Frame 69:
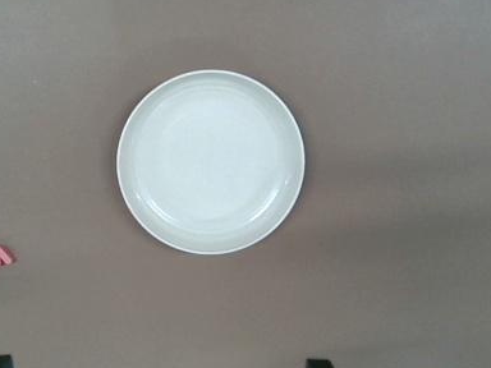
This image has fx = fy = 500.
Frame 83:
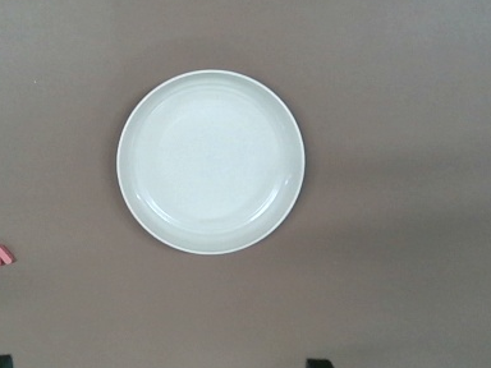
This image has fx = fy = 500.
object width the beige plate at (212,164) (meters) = 0.20
